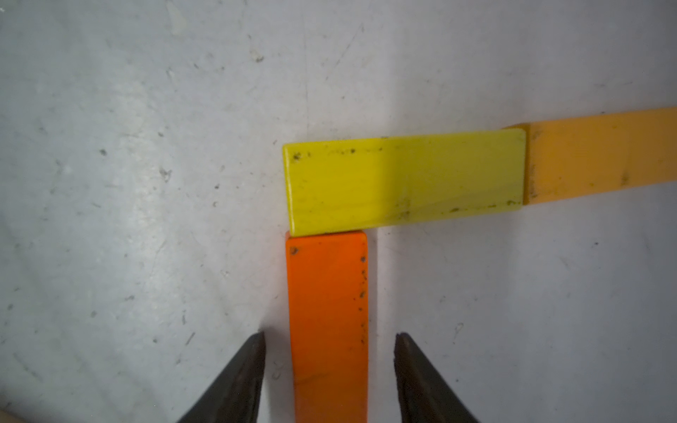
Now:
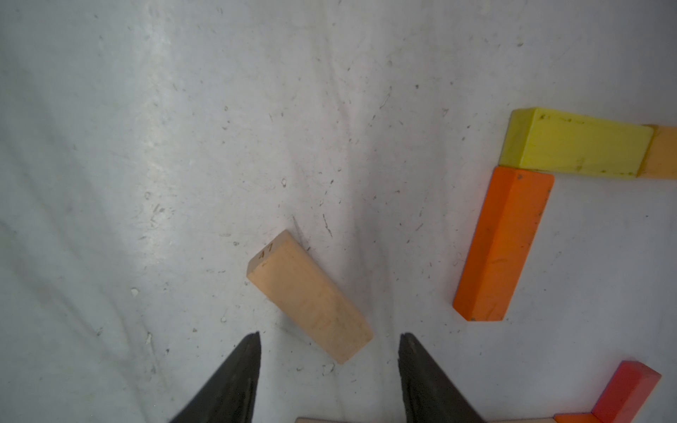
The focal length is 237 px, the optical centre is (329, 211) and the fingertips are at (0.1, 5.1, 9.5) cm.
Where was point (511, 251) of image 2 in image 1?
[332, 359]
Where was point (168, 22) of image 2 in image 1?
out of view
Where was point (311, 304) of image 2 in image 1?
out of view
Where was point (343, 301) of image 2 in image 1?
out of view
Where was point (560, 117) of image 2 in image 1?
[332, 150]
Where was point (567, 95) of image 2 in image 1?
[377, 108]
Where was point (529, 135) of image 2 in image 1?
[289, 187]
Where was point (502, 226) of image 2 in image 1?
[299, 329]
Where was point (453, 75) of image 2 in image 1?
[160, 124]
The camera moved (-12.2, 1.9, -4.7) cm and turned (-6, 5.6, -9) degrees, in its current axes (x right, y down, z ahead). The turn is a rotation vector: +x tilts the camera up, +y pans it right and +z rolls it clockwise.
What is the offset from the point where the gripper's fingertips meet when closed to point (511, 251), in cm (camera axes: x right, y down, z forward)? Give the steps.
Same point in image 1: (332, 359)
Lens distortion: small
With the camera's turn undone = (332, 359) rotated by (6, -5.6, 9) degrees = (289, 325)
Shift in x = 289 - 511 = -222 px
Pixels from centre = 289 - 329 = -40 px
Depth = (focal length * move right - pixels from centre * move ahead) / shift = (237 * (-12.2) - (-40) * (-4.7)) / (-222) = (-2891.4 - 188) / (-222) = -3079.4 / (-222) = 13.9 cm
Right of the camera = (x - centre x) * depth / focal length = (511 - 329) * 13.9 / 237 = 10.7 cm
Down from the camera = (y - centre y) * depth / focal length = (251 - 211) * 13.9 / 237 = 2.3 cm
From the fingertips = (right, down, depth) - fingertips = (10.7, 2.3, 13.9) - (0.1, 5.1, 9.5) = (10.6, -2.8, 4.4) cm
Is that point where the fingertips would close? no
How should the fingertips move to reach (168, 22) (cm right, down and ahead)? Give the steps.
Same point in image 1: out of view, so can't triangulate
Estimated depth ≈ 8.9 cm
Right of the camera ≈ -6.1 cm
Down from the camera ≈ -6.7 cm
From the fingertips = (right, down, depth) - fingertips = (-6.1, -6.7, 8.9) - (0.1, 5.1, 9.5) = (-6.2, -11.8, -0.6) cm
Is that point where the fingertips would close? no
